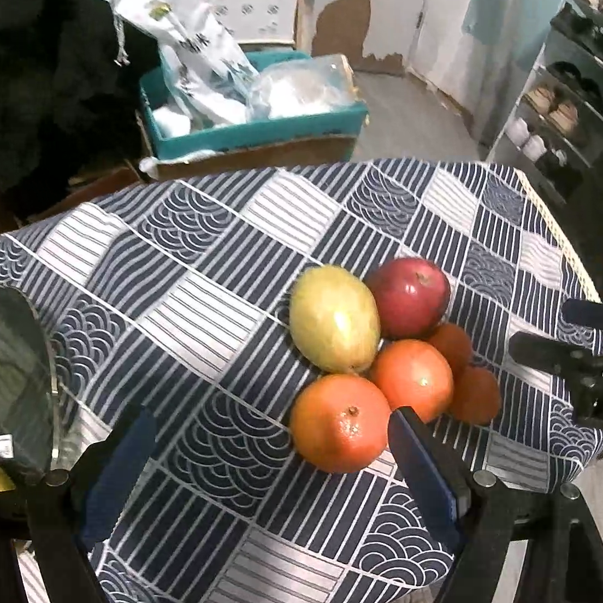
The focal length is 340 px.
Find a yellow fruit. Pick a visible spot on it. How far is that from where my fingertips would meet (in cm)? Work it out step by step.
Where the fingertips would meet: at (269, 404), depth ~ 13.1 cm
Yellow fruit: at (333, 314), depth ~ 21.4 cm
Ahead = object depth - fingertip depth = 21.4 - 13.1 = 8.3 cm
Right of the fingertips ~ 4.2 cm
Down from the fingertips ~ -3.6 cm
Total distance = sqrt(ahead**2 + right**2 + down**2) = sqrt(8.3**2 + 4.2**2 + (-3.6)**2) = 10.0 cm
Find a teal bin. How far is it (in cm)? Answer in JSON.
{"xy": [346, 122], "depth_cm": 48.0}
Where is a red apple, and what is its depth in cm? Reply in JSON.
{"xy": [409, 290], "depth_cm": 24.0}
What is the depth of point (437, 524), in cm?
6.8
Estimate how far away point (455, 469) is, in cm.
7.4
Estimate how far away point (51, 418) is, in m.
0.215
